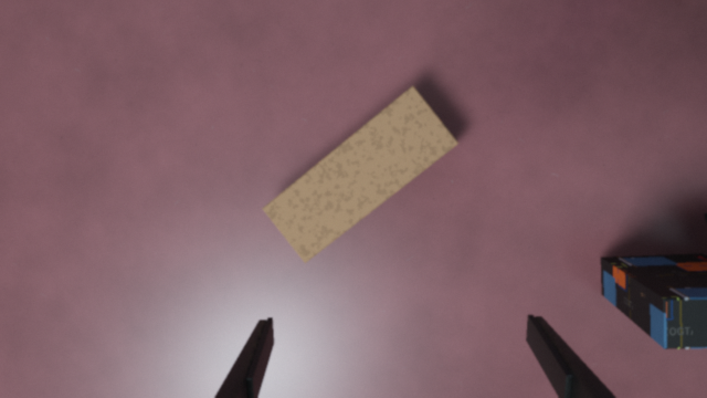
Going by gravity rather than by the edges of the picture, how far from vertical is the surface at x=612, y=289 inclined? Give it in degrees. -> 0
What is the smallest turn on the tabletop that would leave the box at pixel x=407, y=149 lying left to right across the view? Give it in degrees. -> 39
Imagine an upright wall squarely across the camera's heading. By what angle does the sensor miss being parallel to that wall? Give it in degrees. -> 81
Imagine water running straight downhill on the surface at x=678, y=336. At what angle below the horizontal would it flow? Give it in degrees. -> 0
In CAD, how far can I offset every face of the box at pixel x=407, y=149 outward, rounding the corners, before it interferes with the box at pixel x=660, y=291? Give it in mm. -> 113
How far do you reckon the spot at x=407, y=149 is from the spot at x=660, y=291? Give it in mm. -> 150
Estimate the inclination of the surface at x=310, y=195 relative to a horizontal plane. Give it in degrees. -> 0
